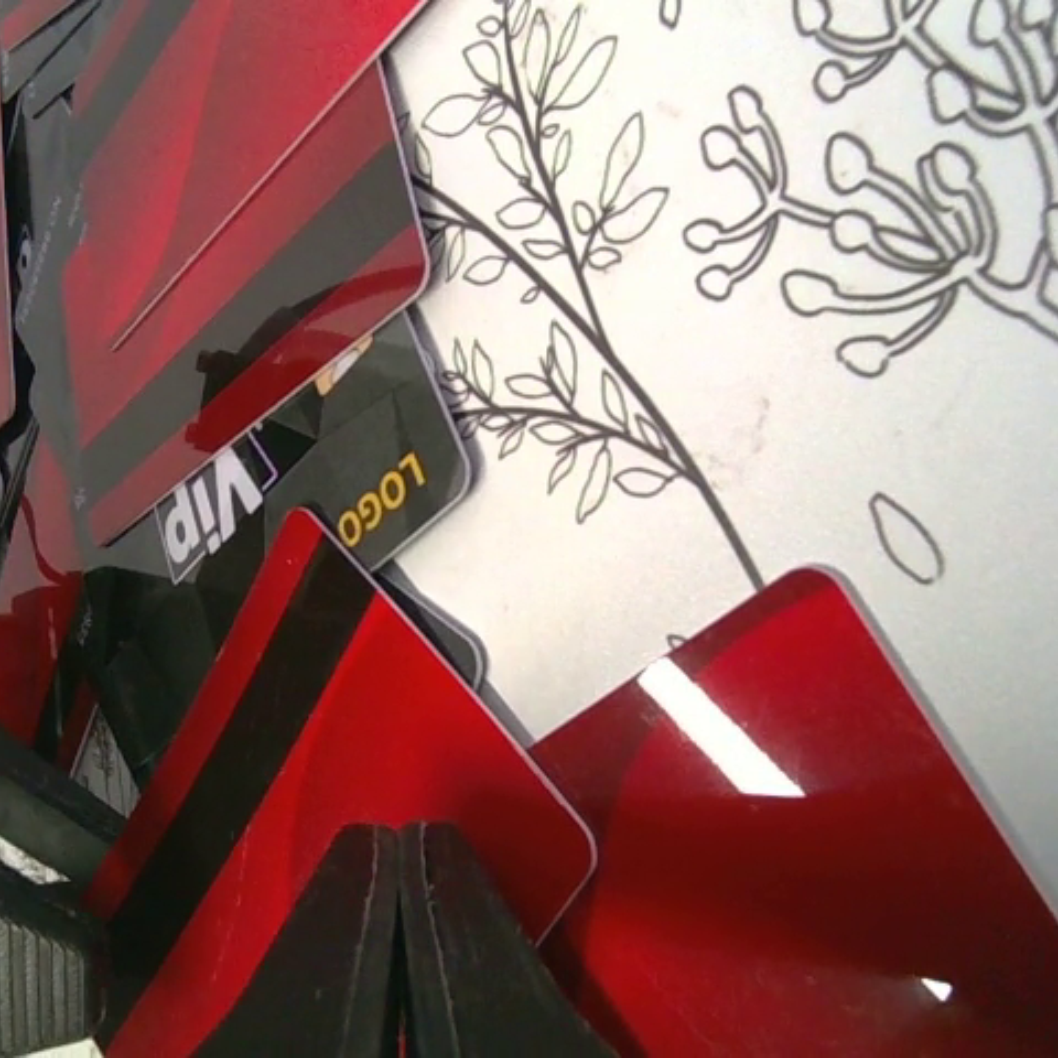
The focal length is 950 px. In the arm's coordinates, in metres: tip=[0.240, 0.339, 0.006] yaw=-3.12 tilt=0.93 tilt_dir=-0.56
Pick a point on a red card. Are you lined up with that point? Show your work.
Red card: at (810, 915)
Where the gripper would land, going straight down: (444, 865)
Error right in the picture ≈ 0.038 m
Error up in the picture ≈ 0.006 m (measured parallel to the ground, though from here the point appears below the landing spot)
Picture right, in the arm's axes = (cos(yaw), sin(yaw)) = (cos(-3.12), sin(-3.12)) = (-1.000, -0.022)
Picture up, in the arm's axes = (-sin(yaw), cos(yaw)) = (0.022, -1.000)
Move = error right * picture right + error up * picture up = 0.038 * (-1.000, -0.022) + 0.006 * (0.022, -1.000) = (-0.038, -0.007) m
Target = tip + move = (0.240, 0.339) + (-0.038, -0.007) = (0.202, 0.332) m
Distance to move = sqrt((-0.038)^2 + (-0.007)^2) = 0.039 m
Lined up (within 0.02 m)? 0.039 >= 0.02, so no
